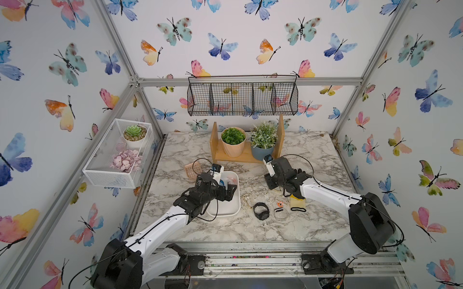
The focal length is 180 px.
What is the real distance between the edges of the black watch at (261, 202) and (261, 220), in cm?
8.9
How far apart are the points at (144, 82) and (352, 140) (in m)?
1.214
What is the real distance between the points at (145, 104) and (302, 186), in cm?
94.3
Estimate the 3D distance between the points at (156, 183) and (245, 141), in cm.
54.2
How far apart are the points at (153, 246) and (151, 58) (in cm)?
83.7
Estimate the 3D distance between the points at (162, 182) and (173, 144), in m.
0.281
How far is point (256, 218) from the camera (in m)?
0.870
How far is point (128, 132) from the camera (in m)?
0.716
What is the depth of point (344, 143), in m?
1.162
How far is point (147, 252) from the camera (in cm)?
44.0
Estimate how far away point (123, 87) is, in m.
0.904
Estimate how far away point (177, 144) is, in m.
1.188
